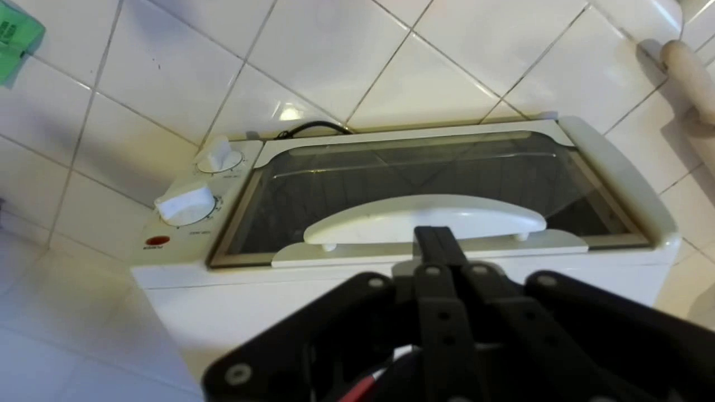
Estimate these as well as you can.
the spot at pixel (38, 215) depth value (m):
0.511
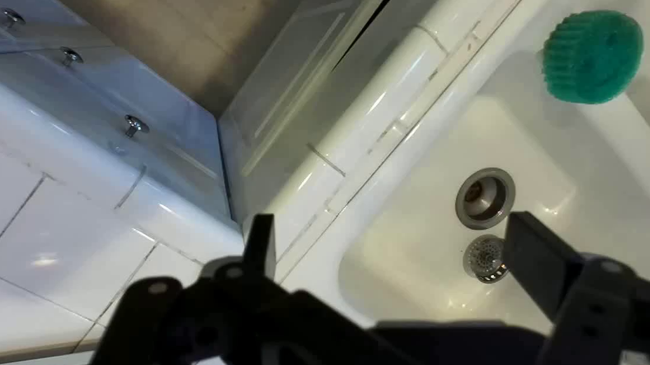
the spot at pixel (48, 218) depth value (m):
0.371
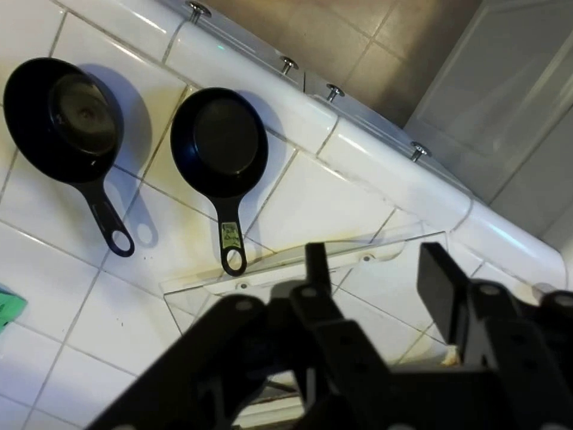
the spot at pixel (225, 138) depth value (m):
0.396
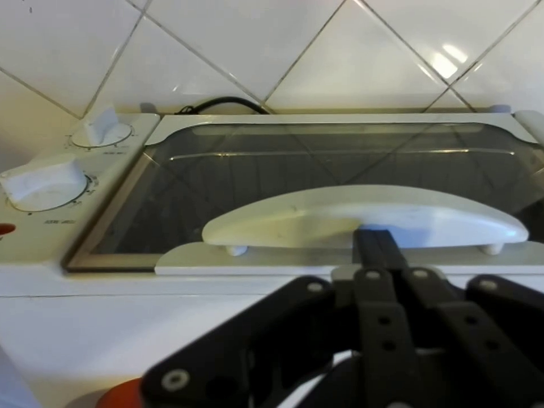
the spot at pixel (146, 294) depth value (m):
0.202
